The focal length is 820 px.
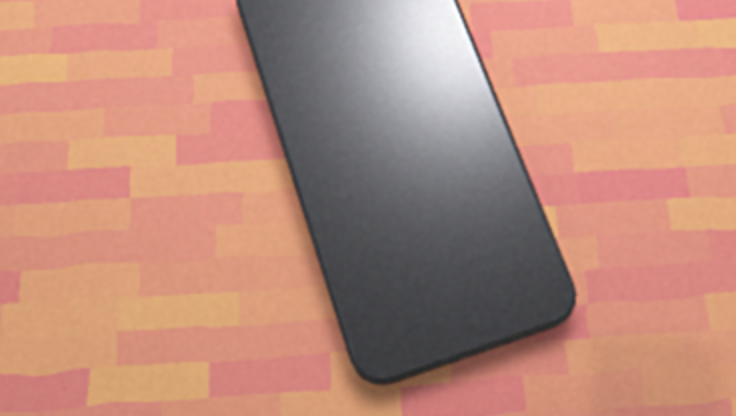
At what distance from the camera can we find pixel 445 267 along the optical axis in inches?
10.34

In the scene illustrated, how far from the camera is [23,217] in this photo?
286mm

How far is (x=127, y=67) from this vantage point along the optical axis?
303mm

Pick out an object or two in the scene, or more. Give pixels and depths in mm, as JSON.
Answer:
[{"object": "phone", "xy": [401, 159], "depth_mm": 276}]

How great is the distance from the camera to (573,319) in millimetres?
262
